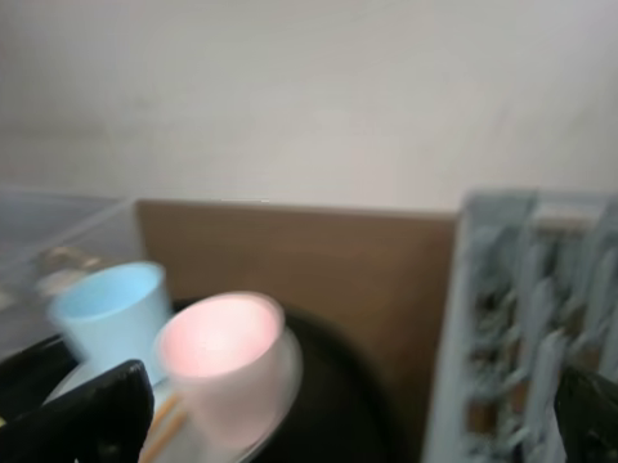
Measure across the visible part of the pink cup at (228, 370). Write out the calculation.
Actual size ≈ 7.2 cm
Endpoints: (165, 370), (283, 370)
Size in the image = 283 - 165 = 118 px
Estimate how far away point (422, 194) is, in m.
0.62
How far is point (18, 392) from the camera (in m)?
0.35
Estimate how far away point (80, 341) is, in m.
0.30
